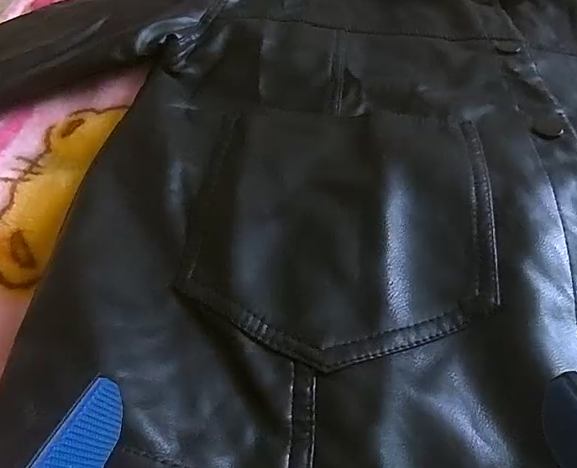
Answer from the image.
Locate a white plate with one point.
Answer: I can't see the white plate here.
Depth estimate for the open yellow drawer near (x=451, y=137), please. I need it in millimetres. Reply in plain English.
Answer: I don't see any open yellow drawer in this image.
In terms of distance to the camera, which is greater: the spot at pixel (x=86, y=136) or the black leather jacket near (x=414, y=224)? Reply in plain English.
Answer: The spot at pixel (x=86, y=136) is deeper.
